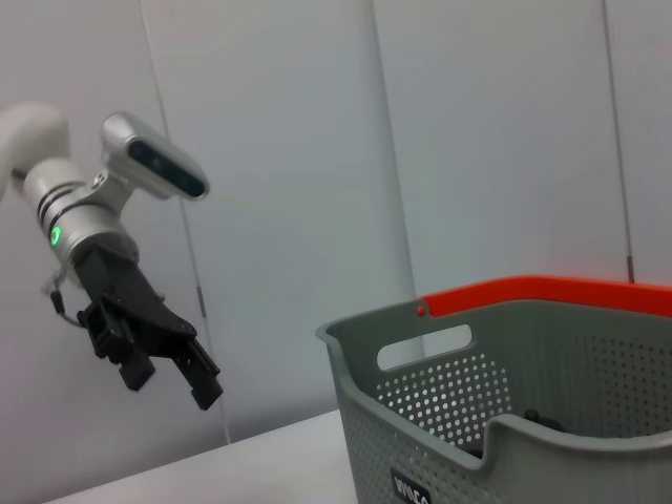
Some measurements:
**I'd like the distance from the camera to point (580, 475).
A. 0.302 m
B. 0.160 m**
A. 0.302 m

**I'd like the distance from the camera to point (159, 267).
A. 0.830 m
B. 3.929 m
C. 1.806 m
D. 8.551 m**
A. 0.830 m

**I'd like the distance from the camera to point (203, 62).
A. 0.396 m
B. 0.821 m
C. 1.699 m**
B. 0.821 m

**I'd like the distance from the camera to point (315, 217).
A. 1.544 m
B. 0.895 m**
B. 0.895 m

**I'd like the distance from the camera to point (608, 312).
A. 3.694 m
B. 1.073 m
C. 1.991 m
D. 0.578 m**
D. 0.578 m

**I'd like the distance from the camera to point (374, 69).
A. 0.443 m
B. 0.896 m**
B. 0.896 m

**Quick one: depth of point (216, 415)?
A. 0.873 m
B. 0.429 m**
A. 0.873 m

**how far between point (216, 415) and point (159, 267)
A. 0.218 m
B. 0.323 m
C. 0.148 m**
A. 0.218 m

